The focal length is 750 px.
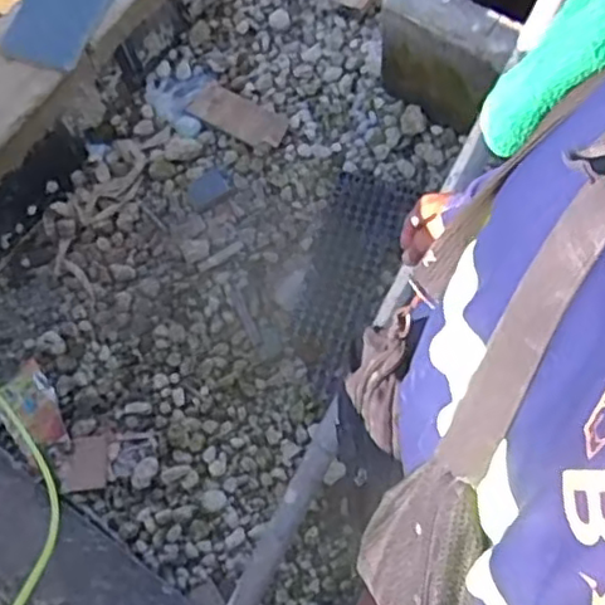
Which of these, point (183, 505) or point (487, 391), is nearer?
point (487, 391)

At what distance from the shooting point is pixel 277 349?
1544mm

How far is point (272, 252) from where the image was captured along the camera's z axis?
1592 millimetres

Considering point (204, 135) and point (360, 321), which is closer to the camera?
point (360, 321)

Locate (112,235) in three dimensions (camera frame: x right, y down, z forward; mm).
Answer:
(-404, -143, 1632)

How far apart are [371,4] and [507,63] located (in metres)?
0.542

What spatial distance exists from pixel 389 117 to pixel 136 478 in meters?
0.923

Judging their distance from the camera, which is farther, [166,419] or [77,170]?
[77,170]

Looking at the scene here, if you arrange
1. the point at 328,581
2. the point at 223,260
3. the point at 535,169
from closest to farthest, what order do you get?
the point at 535,169, the point at 328,581, the point at 223,260

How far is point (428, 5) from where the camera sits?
4.654ft

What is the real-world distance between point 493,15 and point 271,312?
0.728 metres

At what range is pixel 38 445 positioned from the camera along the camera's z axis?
149.1cm

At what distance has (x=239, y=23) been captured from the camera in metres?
1.778

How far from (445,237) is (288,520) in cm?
92.9

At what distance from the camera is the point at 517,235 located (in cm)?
33.3

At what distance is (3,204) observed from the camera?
1575 mm

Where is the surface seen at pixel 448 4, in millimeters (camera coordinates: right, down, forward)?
(281, -574, 1418)

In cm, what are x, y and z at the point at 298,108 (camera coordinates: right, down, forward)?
(-0.8, -44.0, 170.0)

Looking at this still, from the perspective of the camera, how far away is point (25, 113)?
58.46 inches

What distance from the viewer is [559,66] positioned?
1.035 feet

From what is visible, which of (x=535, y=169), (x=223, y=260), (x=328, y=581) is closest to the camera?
(x=535, y=169)

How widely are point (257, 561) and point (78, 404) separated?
1.653 feet

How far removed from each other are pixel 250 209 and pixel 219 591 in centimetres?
76.5
